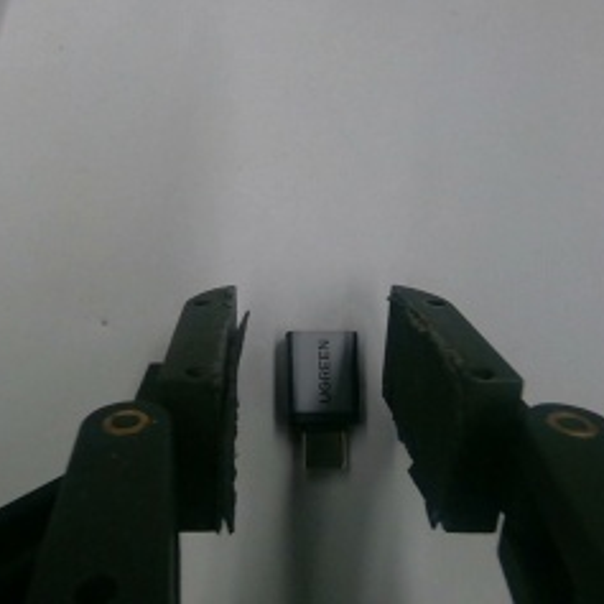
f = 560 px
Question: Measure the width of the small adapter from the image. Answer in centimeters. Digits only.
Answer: 1.4

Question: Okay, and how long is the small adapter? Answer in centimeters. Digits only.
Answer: 2.6

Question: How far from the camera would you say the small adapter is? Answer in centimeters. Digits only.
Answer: 10.9

